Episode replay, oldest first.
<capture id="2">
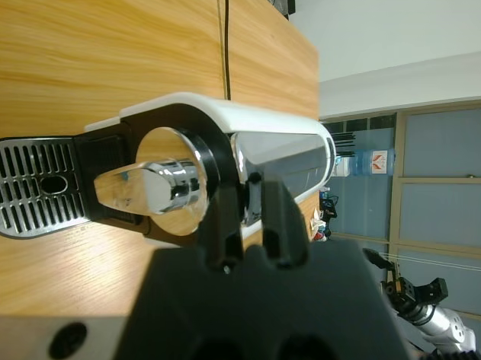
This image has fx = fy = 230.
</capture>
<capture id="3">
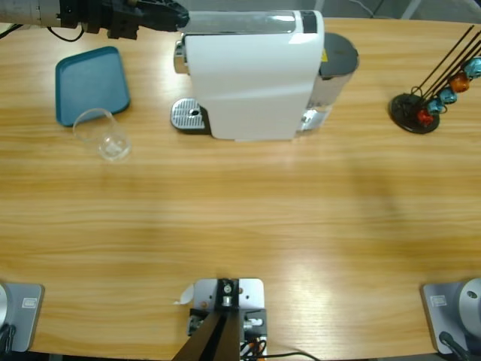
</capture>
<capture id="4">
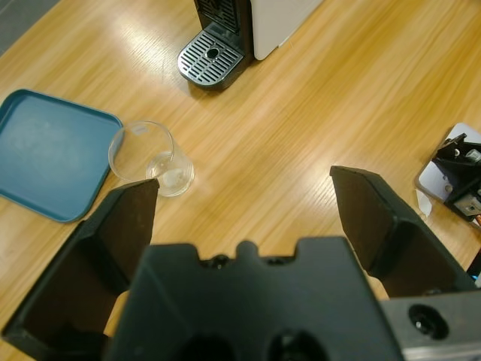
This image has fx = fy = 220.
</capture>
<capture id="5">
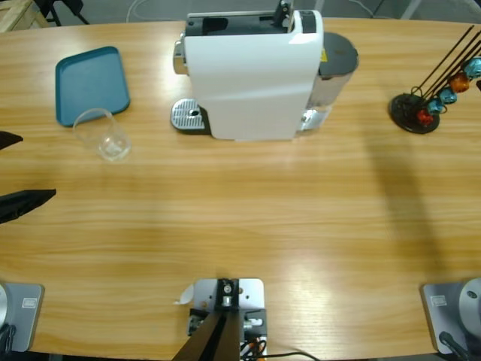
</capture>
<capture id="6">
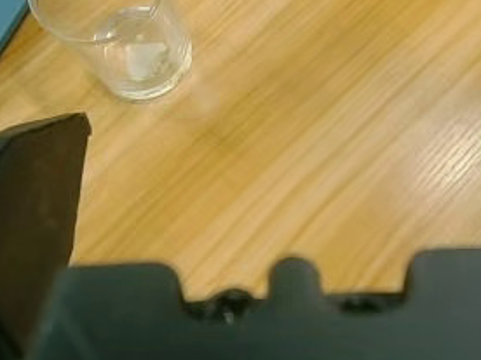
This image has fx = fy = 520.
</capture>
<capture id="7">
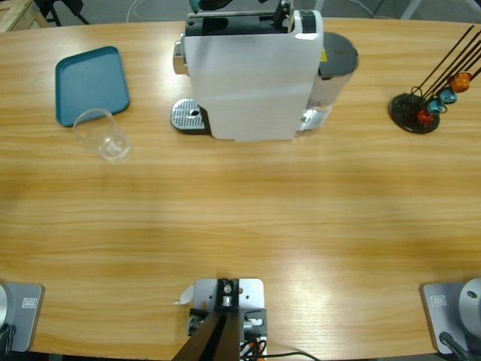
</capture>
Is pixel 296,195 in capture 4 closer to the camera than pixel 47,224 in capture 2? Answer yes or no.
no
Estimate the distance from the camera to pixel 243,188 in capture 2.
115 millimeters
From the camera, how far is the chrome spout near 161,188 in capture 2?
116 millimeters
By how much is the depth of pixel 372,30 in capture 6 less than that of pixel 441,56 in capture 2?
1117 millimeters
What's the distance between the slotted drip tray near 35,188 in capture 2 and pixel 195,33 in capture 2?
317 millimeters
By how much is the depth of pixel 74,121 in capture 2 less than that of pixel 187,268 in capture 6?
76 millimeters
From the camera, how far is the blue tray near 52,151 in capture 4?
337 millimeters
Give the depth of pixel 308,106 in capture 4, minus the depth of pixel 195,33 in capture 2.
-51 millimeters
